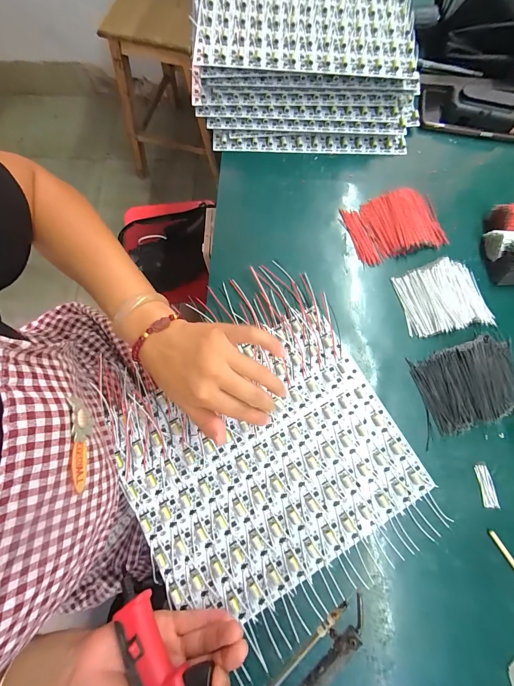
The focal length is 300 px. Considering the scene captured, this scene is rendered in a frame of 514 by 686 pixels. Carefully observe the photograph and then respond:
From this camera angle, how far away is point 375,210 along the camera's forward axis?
16.05 inches

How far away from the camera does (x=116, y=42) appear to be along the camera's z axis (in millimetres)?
841

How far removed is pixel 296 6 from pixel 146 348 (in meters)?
0.518

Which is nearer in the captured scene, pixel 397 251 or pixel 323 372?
pixel 323 372

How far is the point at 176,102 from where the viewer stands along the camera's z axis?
1.318 meters

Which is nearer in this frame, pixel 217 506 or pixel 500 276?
pixel 217 506

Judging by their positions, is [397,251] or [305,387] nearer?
[305,387]

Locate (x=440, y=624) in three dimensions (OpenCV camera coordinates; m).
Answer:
(0.181, 0.279, 0.296)

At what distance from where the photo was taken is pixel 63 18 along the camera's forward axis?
1.126 m

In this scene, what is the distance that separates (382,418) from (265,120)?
1.422ft

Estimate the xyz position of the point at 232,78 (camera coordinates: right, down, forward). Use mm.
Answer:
(-33, -351, 398)

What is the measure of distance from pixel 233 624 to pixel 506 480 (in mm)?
319

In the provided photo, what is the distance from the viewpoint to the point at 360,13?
0.414 metres

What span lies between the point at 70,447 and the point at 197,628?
0.664ft

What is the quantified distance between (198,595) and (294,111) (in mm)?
601

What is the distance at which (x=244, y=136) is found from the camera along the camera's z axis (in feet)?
1.435

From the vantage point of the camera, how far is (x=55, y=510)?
22.0cm

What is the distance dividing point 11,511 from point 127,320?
0.169 metres

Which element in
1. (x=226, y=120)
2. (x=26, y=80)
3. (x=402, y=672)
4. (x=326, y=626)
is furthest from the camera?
(x=26, y=80)

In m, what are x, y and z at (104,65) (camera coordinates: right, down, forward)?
(-0.643, -1.173, 1.265)

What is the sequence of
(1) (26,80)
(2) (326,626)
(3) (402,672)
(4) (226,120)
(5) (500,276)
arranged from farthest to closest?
(1) (26,80)
(4) (226,120)
(5) (500,276)
(3) (402,672)
(2) (326,626)

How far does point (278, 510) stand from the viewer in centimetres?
31.7

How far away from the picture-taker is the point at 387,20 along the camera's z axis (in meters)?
0.411
